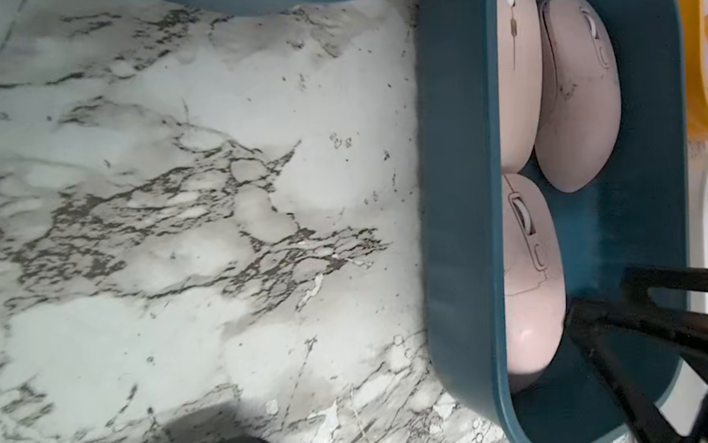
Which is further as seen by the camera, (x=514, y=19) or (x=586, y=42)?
(x=586, y=42)

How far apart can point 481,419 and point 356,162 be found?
14.5 centimetres

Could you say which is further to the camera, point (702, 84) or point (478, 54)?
point (702, 84)

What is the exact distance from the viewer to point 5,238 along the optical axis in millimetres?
173

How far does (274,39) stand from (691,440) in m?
0.200

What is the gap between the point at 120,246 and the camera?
0.608 feet

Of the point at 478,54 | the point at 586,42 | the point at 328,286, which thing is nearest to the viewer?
the point at 478,54

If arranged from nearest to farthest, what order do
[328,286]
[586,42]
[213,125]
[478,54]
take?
[478,54] < [213,125] < [328,286] < [586,42]

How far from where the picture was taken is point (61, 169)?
0.583ft

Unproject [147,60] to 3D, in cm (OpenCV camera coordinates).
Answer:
(-6.4, -5.0, 18.6)

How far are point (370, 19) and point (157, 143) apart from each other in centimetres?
9.8

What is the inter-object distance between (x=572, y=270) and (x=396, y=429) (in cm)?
13.6

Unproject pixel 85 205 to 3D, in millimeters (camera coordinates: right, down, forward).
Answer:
(-77, -5, 181)

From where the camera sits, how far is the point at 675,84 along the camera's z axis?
23.9 cm

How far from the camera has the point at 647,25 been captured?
0.252 m

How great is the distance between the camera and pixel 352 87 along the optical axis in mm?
221

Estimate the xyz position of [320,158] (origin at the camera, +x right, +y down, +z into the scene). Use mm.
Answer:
(-11, -24, 215)

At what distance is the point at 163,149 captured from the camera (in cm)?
19.0

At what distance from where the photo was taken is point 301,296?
21.4 cm

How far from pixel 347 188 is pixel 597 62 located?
5.95 inches

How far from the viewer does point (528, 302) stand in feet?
0.684

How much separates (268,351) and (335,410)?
0.130 feet

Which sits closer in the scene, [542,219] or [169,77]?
[169,77]
